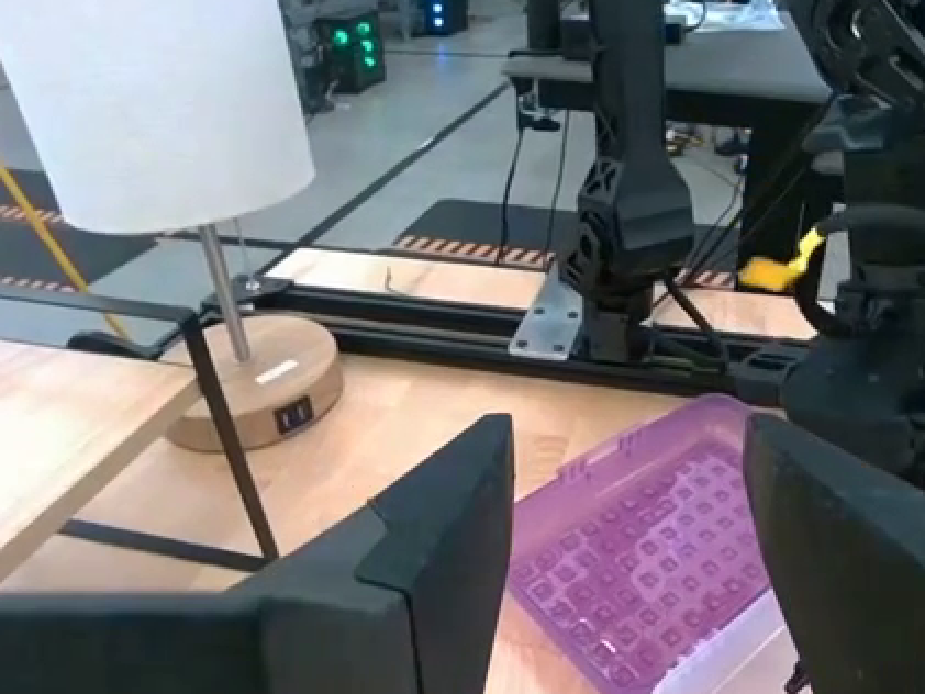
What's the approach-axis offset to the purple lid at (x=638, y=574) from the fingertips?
Approximately 0.238 metres
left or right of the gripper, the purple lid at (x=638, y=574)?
Right
